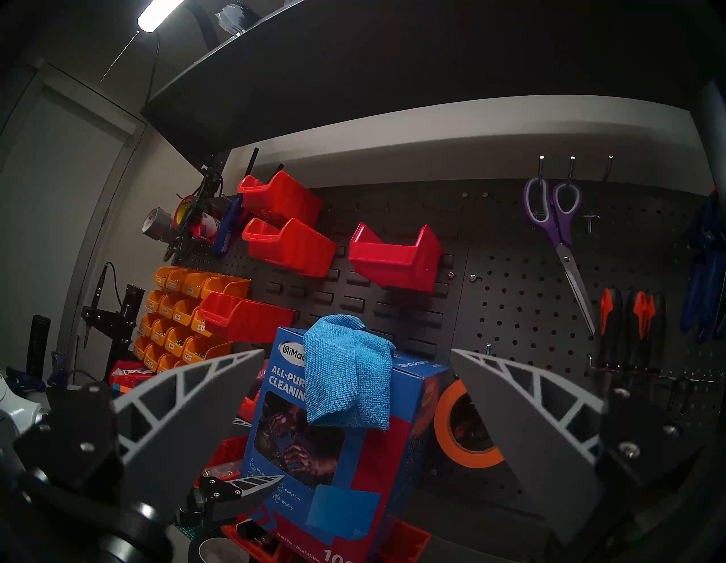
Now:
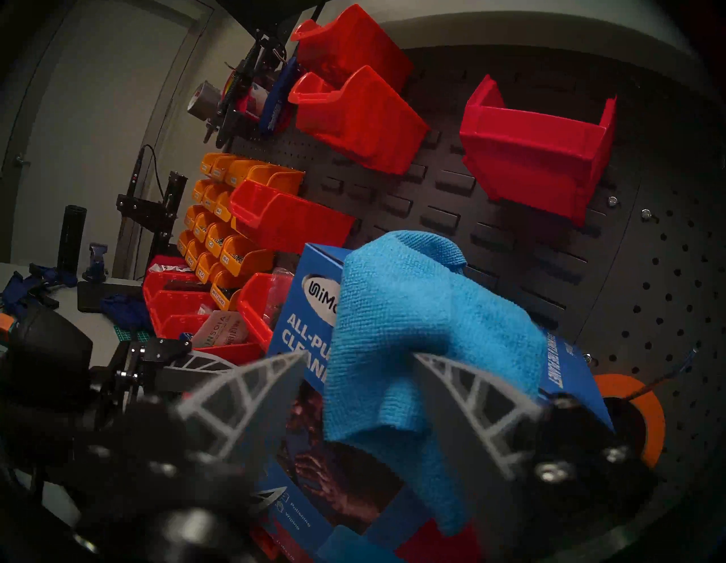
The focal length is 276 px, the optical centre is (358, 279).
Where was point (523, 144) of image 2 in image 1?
[379, 262]
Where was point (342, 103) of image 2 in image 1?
[281, 242]
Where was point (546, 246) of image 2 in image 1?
[417, 310]
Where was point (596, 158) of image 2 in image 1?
[418, 261]
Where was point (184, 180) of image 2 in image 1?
[142, 291]
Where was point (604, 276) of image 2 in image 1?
[455, 320]
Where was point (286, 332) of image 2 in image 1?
[271, 377]
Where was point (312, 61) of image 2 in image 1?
[254, 207]
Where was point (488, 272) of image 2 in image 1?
[387, 332]
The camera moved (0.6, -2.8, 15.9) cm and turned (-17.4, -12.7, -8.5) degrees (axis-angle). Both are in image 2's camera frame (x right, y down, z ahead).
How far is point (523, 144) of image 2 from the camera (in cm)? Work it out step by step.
In image 1: (379, 262)
Lens distortion: too large to triangulate
Depth ≈ 17.1 cm
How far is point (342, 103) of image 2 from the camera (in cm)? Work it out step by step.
In image 1: (281, 242)
Lens distortion: too large to triangulate
Depth ≈ 25.8 cm
